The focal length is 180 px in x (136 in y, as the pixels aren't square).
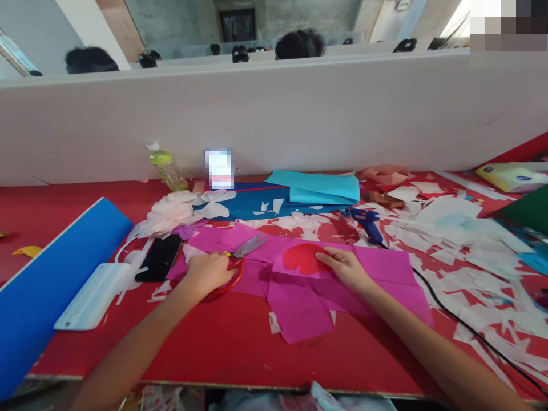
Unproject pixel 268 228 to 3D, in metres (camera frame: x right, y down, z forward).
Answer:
(-0.016, 0.083, 0.479)

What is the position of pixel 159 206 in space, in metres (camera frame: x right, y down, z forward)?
(-0.340, 0.006, 0.490)

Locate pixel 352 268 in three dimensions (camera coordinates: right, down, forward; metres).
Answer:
(0.132, 0.145, 0.325)

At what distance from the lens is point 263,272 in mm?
382

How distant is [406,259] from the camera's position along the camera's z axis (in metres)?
0.424

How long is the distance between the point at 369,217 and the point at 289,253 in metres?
0.217

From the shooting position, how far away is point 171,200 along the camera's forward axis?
0.515 meters

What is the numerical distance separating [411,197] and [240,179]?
520 millimetres

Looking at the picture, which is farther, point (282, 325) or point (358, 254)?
point (358, 254)

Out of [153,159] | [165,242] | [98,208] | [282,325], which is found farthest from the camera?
[165,242]

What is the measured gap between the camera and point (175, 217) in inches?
17.99

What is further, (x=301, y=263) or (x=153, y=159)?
(x=153, y=159)

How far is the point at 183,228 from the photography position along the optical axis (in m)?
0.456

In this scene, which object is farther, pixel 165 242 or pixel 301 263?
pixel 165 242

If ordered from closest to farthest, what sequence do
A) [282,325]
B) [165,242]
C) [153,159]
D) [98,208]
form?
[282,325]
[98,208]
[153,159]
[165,242]

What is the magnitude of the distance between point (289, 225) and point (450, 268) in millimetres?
354

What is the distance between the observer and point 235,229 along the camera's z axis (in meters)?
0.476

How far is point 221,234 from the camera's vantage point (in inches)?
18.02

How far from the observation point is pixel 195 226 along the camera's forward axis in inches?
18.45

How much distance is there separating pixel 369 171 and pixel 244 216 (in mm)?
474

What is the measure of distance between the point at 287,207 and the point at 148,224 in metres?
0.385

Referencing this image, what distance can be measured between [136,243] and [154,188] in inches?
11.80

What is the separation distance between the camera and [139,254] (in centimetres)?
39.5
